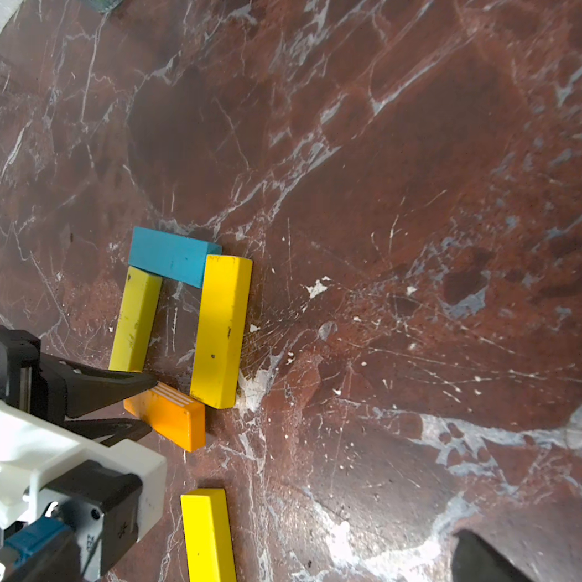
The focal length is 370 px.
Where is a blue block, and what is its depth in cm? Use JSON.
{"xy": [166, 254], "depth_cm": 27.4}
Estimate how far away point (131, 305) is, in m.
0.301
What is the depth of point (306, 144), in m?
0.218
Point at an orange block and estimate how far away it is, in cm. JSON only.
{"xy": [162, 406], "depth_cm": 26.3}
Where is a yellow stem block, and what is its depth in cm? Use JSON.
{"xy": [144, 284], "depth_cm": 29.1}
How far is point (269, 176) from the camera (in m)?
0.235
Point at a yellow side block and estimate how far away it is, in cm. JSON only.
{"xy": [207, 529], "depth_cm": 24.3}
